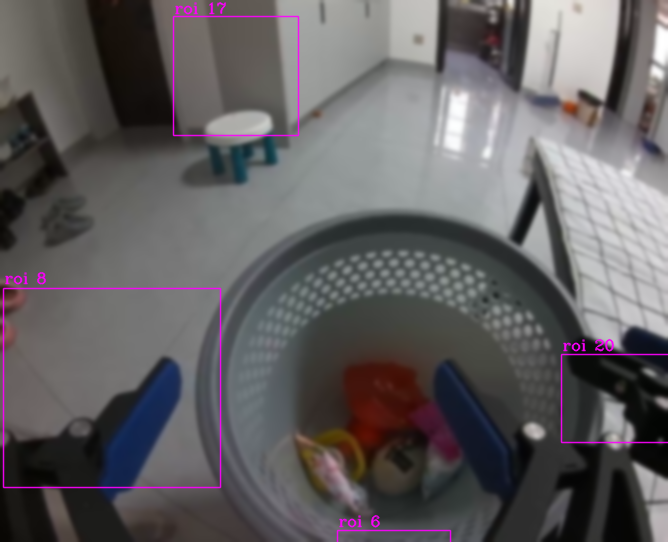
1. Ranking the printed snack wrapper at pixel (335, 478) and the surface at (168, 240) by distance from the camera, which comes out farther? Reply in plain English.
The surface at (168, 240), it's more distant.
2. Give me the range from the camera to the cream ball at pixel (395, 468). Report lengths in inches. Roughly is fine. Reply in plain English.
Roughly 12 inches from the viewpoint.
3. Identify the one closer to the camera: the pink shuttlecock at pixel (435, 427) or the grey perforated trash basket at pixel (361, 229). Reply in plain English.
The grey perforated trash basket is nearer.
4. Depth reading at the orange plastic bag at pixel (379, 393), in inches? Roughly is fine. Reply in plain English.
14 inches.
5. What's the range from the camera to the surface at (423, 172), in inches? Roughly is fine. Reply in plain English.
Around 49 inches.
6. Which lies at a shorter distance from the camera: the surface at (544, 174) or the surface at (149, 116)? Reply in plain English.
Should be the surface at (544, 174).
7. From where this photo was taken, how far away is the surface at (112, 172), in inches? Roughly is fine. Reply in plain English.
Around 52 inches.
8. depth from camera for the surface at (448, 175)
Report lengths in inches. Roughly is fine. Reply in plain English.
The surface at (448, 175) sits about 48 inches away.
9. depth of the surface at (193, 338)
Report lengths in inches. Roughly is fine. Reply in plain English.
28 inches or so.
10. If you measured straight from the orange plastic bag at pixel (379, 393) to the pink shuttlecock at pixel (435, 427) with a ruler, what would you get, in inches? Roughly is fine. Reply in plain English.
It comes to 3 inches.
